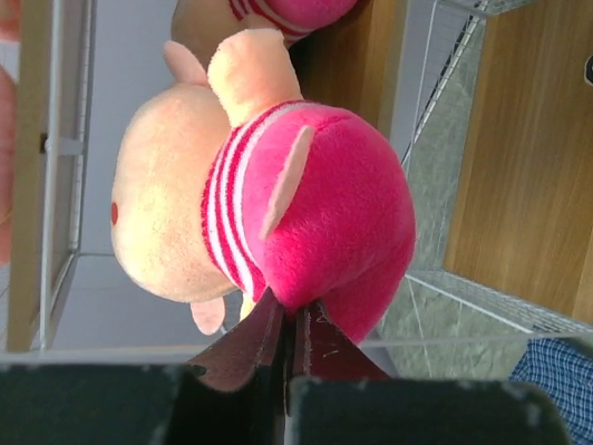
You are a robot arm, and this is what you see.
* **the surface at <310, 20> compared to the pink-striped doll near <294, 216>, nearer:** pink-striped doll near <294, 216>
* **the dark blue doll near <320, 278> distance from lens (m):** Dark blue doll not found.
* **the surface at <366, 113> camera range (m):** 0.251
